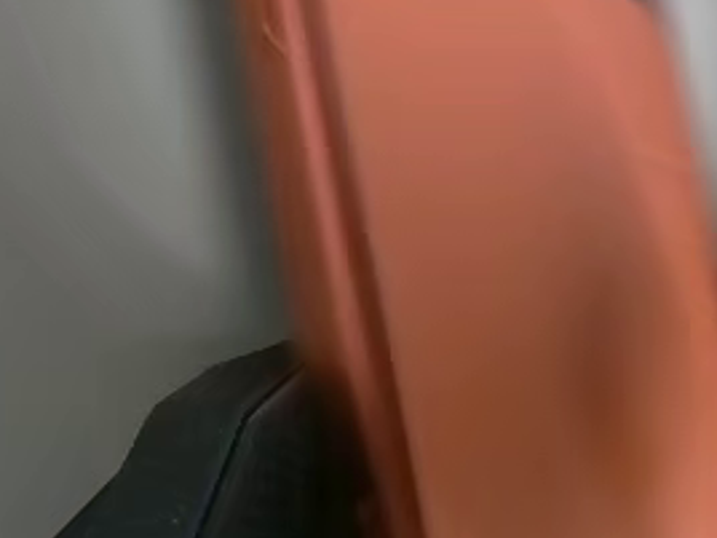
- Please verify whether the lens is less than 210 mm from the phone at (549, 360). Answer yes or no.
- Yes
- I'm wondering how far the point at (683, 509) is from the phone at (549, 360). Give it in mm.
- 25 mm
- Is the point at (373, 202) more than 200 mm from where the picture was taken? Answer yes or no.
- No
- How far away from the viewer does the point at (560, 448) sit, in mm?
- 102 mm
